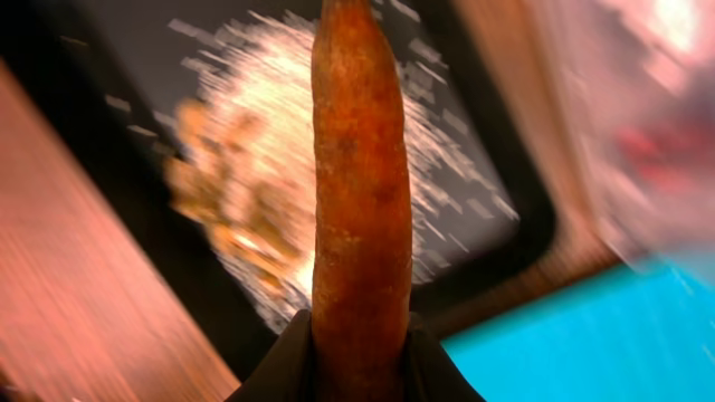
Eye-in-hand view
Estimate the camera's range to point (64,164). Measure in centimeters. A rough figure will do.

about 21 cm

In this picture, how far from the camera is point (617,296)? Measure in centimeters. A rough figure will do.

about 22 cm

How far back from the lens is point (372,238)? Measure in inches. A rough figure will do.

about 3 in

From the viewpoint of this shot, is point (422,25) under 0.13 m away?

no

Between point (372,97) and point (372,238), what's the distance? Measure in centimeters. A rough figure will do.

about 3 cm

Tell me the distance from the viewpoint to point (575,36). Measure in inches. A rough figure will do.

about 7 in

